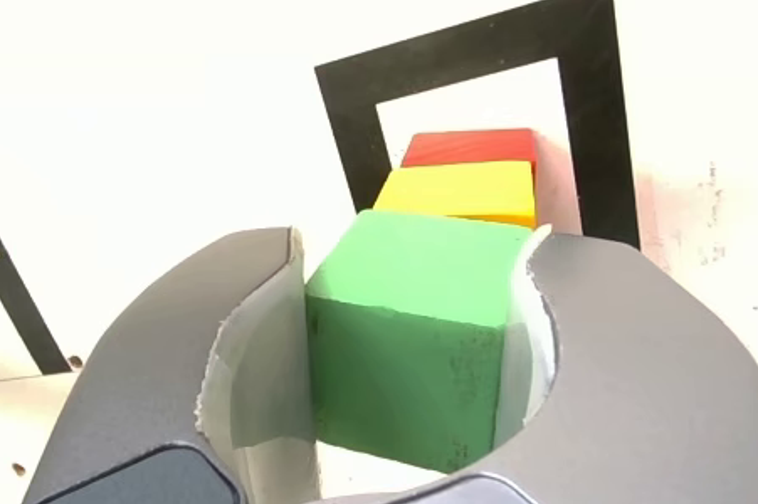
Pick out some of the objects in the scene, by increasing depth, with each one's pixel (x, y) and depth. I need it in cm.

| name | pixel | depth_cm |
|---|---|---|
| yellow block | [493, 190] | 17.1 |
| red block | [496, 145] | 21.6 |

